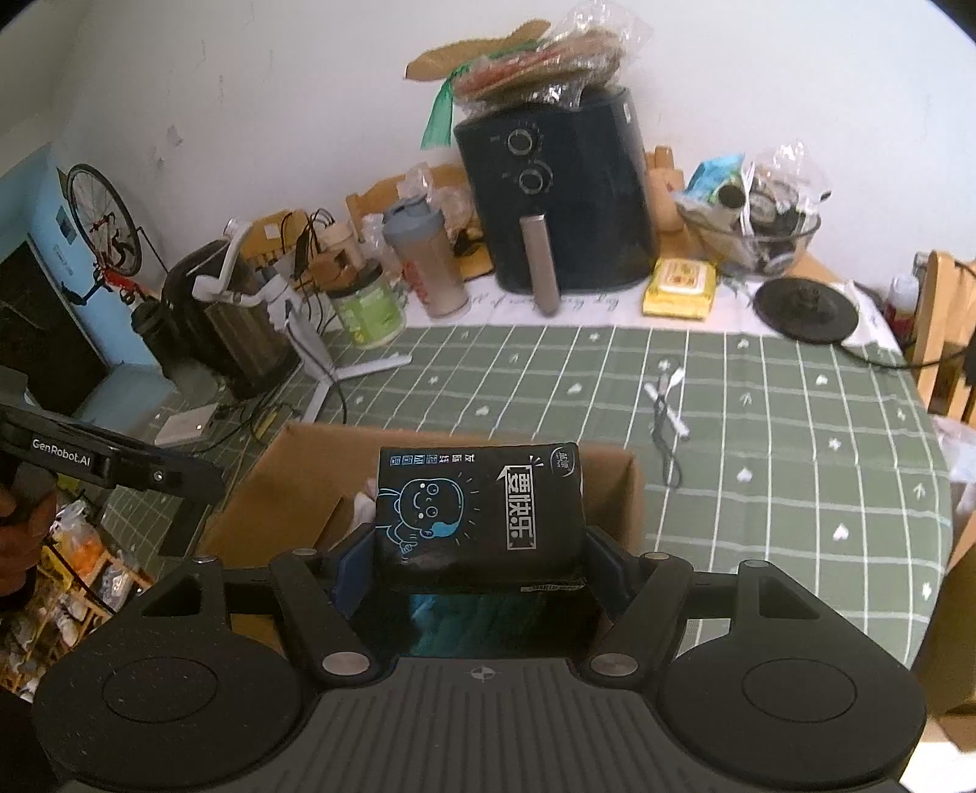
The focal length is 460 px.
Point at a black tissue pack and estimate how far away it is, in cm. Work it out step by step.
Pixel: (479, 507)
Edge pixels: (477, 447), (481, 593)
Span in pixels = sqrt((481 - 477)^2 + (593 - 447)^2) = 146 px
Physical span ≈ 4.5 cm
Distance = focal length * physical span / span in pixels = 460 * 4.5 / 146 = 14.2 cm
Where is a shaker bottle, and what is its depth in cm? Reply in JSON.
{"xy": [424, 263], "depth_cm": 62.6}
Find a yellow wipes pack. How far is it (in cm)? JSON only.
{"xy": [681, 287], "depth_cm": 53.1}
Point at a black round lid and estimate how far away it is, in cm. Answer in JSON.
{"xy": [806, 308], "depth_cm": 46.6}
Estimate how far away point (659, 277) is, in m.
0.560
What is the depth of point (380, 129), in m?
0.933
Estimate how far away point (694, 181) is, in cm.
50.5
